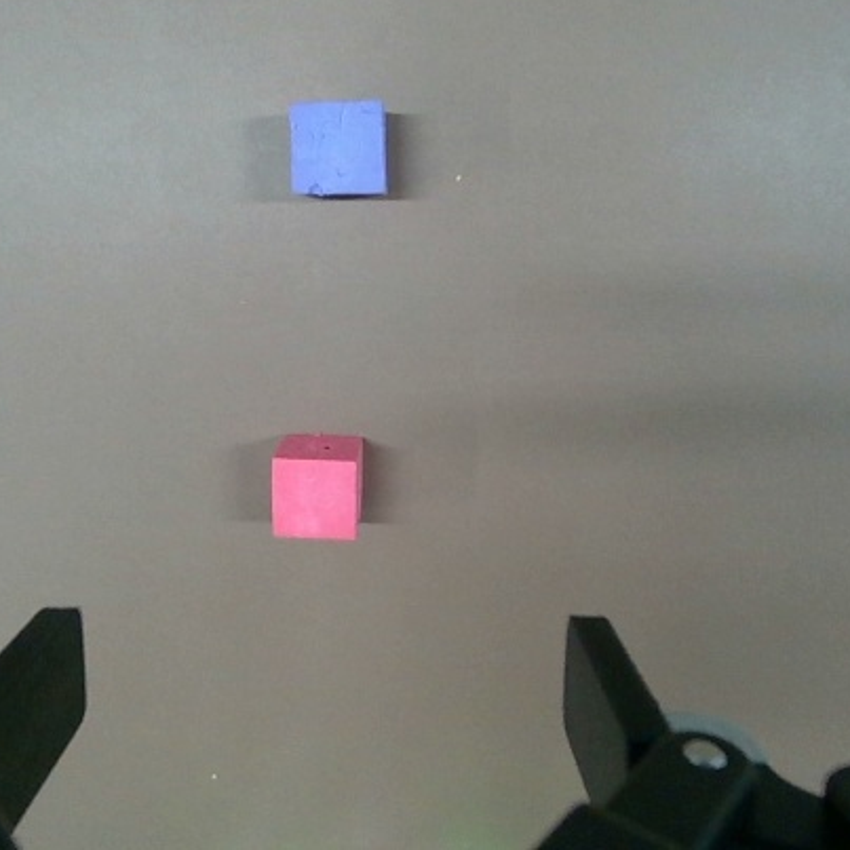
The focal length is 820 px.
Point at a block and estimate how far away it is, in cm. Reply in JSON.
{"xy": [317, 469], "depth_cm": 57.7}
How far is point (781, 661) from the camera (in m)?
0.646
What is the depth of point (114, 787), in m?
0.697
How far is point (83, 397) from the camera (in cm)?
63.6
